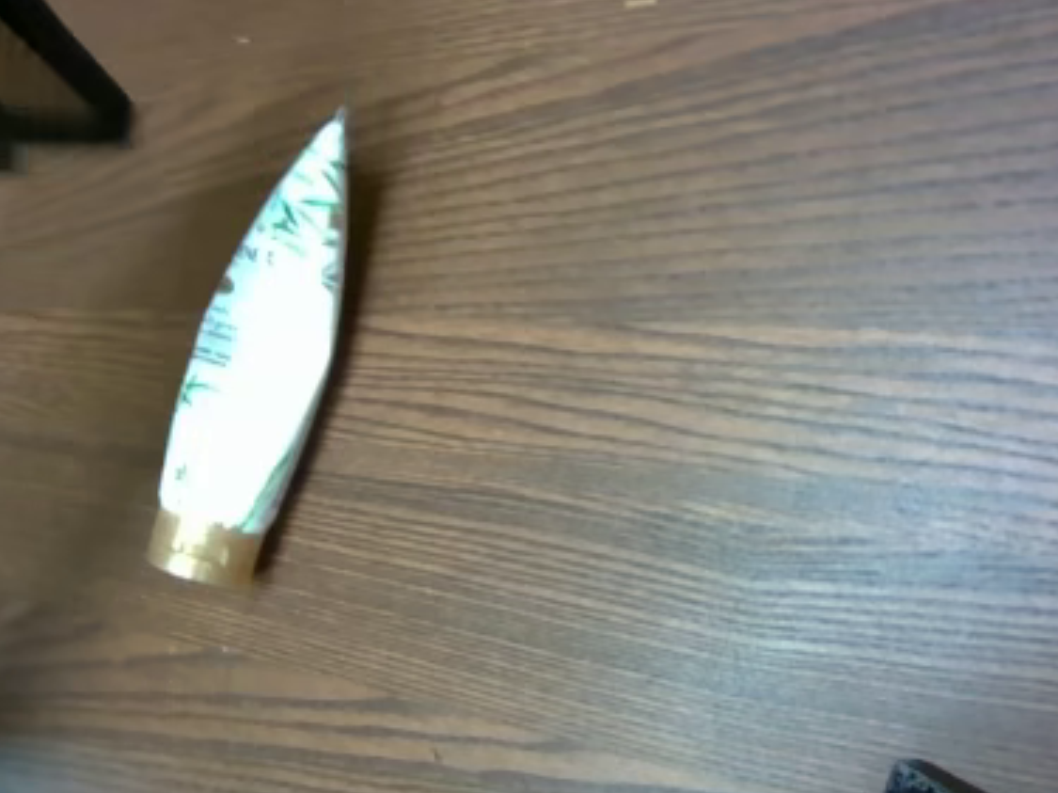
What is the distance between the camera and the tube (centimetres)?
39.8 cm.
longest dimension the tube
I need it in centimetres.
21.5 cm.
